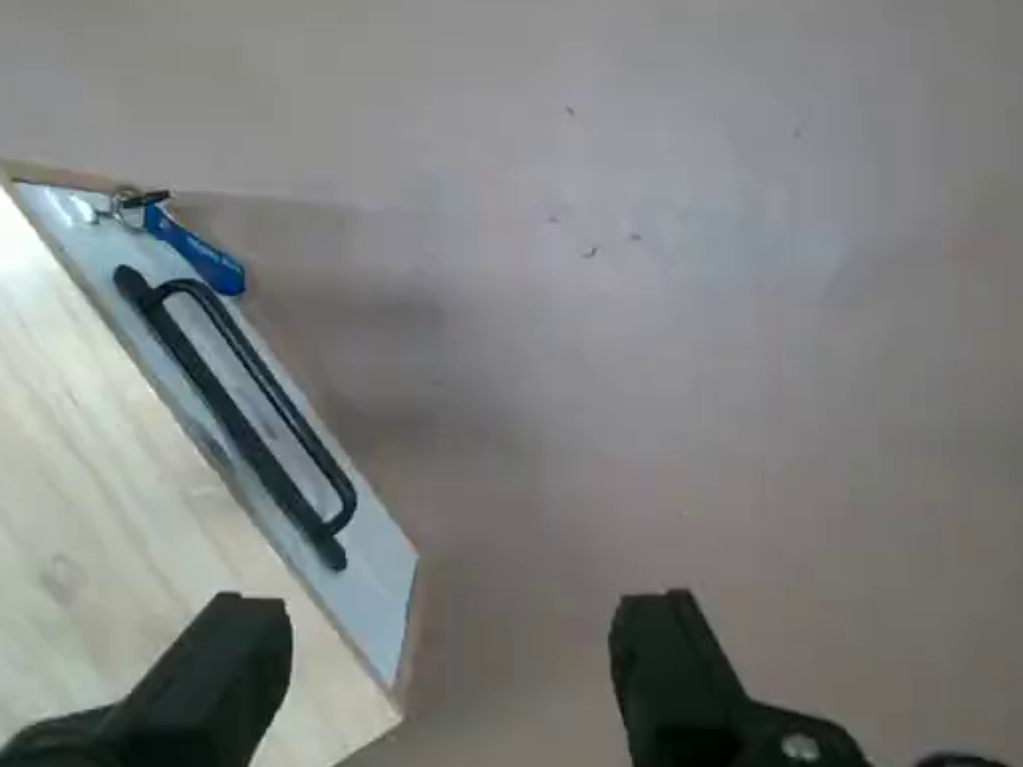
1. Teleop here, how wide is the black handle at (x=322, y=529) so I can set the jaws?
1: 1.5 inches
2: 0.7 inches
1
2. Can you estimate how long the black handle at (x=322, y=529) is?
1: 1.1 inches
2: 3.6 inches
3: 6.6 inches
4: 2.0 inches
3
